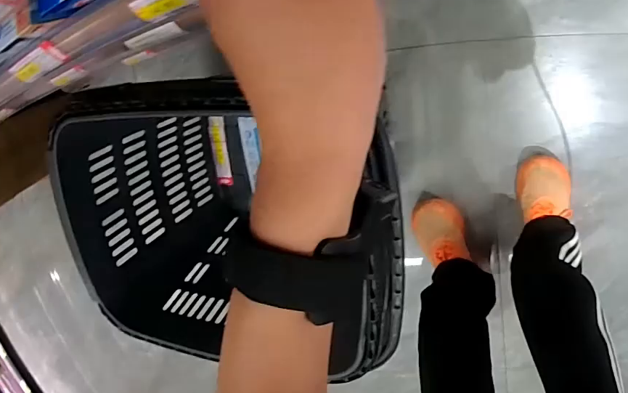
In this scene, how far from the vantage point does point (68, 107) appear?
566 millimetres

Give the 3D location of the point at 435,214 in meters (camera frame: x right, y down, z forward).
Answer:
(0.231, 0.034, 0.830)

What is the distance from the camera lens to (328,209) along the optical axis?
16.2 centimetres

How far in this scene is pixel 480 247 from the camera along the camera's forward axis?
92.4 cm

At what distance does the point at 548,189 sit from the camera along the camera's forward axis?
729mm

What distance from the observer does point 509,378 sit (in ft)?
3.44

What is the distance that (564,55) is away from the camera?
679 mm

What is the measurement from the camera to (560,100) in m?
0.71

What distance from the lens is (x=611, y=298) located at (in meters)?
0.81

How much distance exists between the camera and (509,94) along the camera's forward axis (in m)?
0.74
